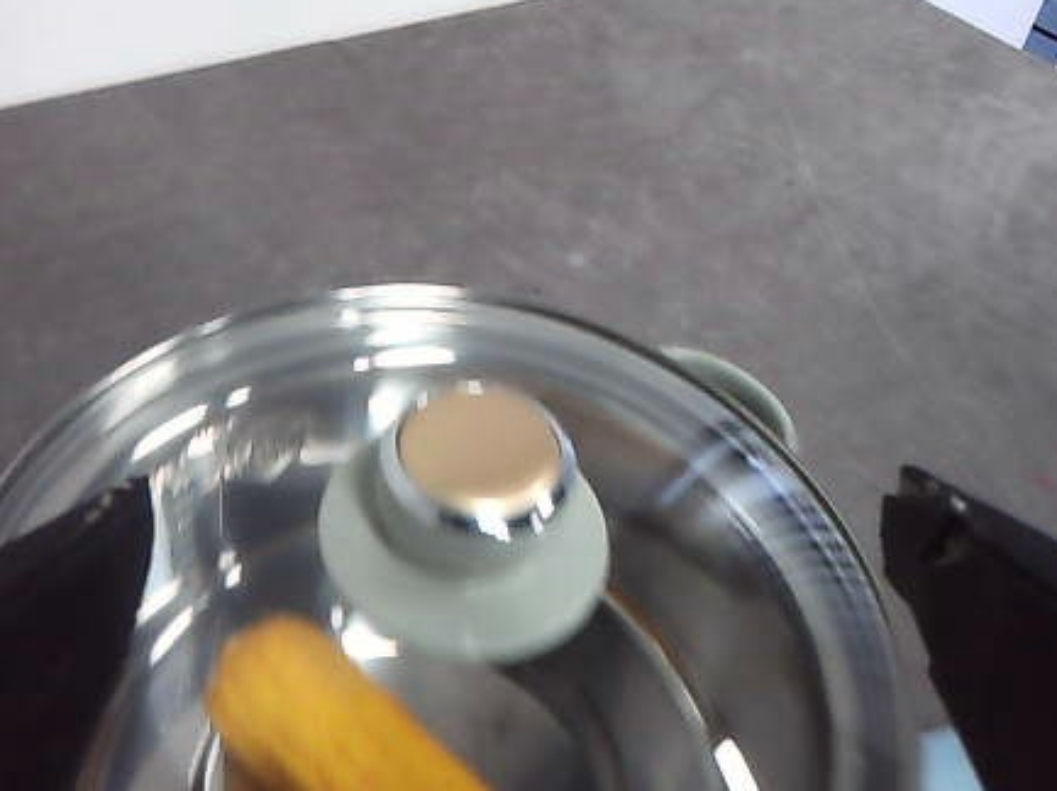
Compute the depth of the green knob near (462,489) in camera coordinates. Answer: About 0.251 m
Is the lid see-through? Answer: Yes, it is made of clear, glass-like material.
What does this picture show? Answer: It shows a close view of a clear glass lid with a pale green knob, sitting over a pot or pan on a grey surface between two dark gripper fingers.
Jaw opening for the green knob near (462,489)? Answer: About 0.061 m
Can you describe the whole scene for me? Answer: A round, shiny glass lid with a pale grey-green knob fills the lower part of the view, and the knob has a tan, metal-rimmed top. A blurry orange-brown, wood-like piece is in front of it at the bottom, and dark gripper fingers come in from both sides. Behind is a mottled grey surface, with a white area at the upper left and a bit of white and blue in the upper right corner.
